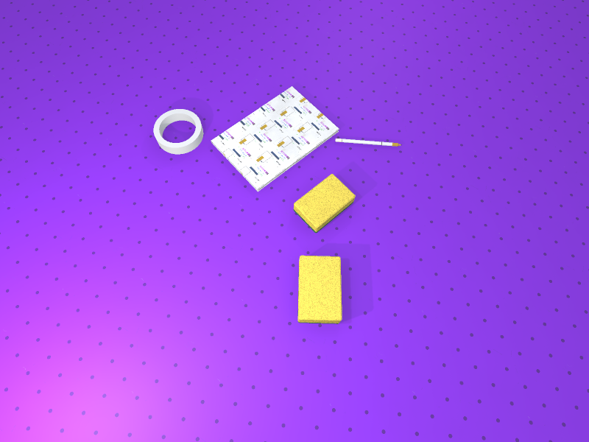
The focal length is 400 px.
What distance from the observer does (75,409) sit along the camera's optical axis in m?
0.648

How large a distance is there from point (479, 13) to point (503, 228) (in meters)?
0.606

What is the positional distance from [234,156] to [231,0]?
0.481 meters

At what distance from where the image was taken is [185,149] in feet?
2.747

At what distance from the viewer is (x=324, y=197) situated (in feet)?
2.558

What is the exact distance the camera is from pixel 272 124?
0.871 metres

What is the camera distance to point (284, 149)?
0.846m

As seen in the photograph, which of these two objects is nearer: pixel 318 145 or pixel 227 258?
pixel 227 258

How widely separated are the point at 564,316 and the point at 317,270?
0.454 metres

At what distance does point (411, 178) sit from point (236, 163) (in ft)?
1.195

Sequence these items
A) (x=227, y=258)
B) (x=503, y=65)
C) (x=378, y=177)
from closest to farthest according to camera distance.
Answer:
(x=227, y=258), (x=378, y=177), (x=503, y=65)

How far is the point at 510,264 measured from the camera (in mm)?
764

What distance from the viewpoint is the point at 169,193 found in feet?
2.653

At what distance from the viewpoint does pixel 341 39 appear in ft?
3.249

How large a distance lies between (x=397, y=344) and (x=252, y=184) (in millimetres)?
410

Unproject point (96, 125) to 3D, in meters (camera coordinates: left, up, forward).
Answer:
(0.428, 0.206, 0.871)

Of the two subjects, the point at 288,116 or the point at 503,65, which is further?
the point at 503,65

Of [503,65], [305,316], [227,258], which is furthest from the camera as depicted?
[503,65]

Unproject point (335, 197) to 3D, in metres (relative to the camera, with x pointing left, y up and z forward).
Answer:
(-0.079, 0.045, 0.780)

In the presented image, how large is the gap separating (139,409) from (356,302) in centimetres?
40.4

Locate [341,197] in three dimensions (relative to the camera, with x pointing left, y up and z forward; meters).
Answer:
(-0.091, 0.046, 0.781)

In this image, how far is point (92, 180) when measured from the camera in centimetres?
81.7

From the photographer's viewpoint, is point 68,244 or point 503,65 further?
point 503,65
